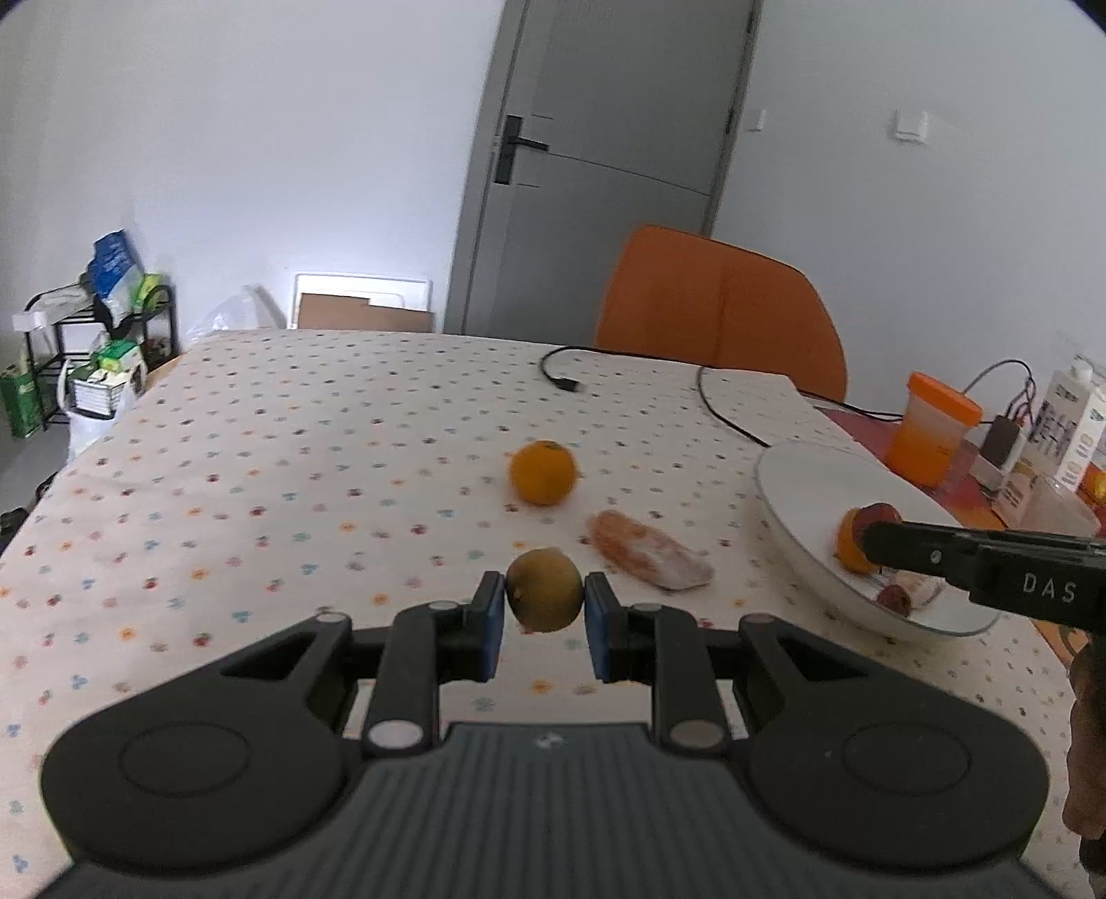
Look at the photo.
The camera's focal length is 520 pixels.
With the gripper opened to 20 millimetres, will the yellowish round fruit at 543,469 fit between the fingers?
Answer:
Nope.
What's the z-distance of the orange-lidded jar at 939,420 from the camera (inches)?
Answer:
17.3 inches.
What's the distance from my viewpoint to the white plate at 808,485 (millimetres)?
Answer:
349 millimetres.
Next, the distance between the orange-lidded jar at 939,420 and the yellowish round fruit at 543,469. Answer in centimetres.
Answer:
45.4 centimetres.
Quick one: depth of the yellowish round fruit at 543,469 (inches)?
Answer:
11.4 inches.
